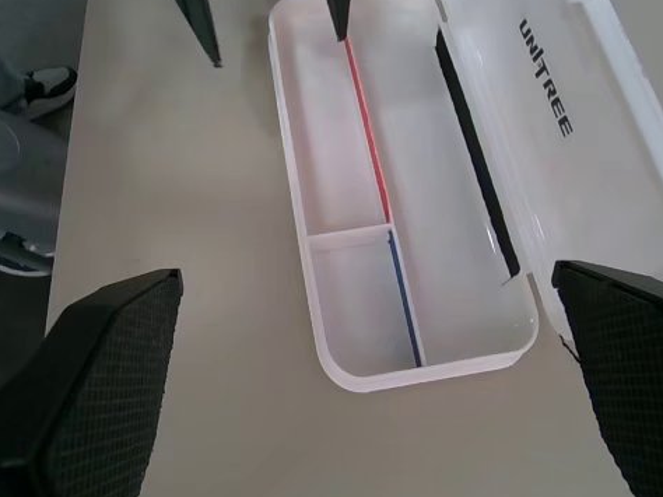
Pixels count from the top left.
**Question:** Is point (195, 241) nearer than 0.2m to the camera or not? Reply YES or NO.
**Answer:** NO.

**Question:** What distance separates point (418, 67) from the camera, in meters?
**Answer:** 0.283m.

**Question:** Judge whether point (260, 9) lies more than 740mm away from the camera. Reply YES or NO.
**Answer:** NO.

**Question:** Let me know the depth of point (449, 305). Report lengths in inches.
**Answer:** 9.1in.

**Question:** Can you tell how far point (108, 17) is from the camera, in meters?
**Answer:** 0.304m.

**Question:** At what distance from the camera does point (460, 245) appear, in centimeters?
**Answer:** 24.3cm.

